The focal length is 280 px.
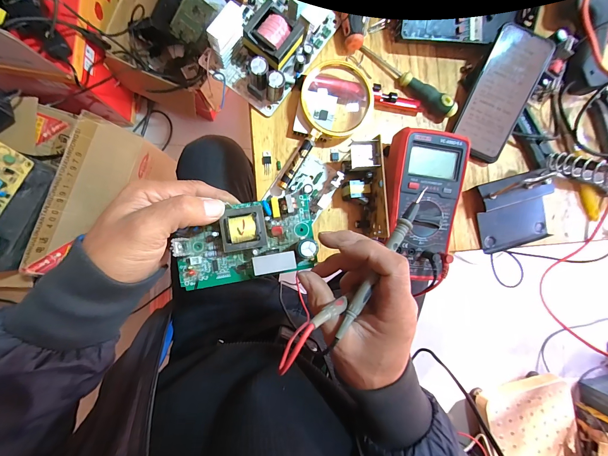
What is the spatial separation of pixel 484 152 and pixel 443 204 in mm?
114

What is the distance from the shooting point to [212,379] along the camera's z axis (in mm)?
292

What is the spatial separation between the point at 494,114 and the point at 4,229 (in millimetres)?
788

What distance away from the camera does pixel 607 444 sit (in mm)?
906

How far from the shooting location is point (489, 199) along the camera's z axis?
37.5cm

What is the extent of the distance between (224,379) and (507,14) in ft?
1.905

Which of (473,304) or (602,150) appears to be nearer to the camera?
(602,150)

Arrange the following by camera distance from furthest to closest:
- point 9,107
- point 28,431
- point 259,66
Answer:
point 9,107 > point 259,66 > point 28,431

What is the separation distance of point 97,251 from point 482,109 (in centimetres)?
45.7

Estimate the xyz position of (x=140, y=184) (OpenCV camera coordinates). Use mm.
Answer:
(-136, -36, 236)

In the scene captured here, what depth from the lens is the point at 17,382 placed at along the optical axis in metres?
0.189

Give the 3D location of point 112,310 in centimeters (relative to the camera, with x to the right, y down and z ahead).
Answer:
(-15.4, 6.6, 22.9)

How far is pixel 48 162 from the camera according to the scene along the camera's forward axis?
0.562 metres

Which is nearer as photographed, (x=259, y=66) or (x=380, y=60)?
(x=259, y=66)

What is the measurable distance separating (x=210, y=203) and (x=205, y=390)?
0.187 meters

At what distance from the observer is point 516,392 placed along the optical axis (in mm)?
979

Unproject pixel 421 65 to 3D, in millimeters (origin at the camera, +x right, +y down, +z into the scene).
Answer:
(162, -224, 392)

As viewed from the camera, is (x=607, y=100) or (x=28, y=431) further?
(x=607, y=100)

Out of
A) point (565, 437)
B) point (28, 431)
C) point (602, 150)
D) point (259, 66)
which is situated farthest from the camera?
point (565, 437)

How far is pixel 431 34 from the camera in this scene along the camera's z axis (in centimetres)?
38.0

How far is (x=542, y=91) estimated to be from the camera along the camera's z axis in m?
0.382

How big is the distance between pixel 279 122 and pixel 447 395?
3.656ft

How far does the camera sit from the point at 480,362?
1.019 meters
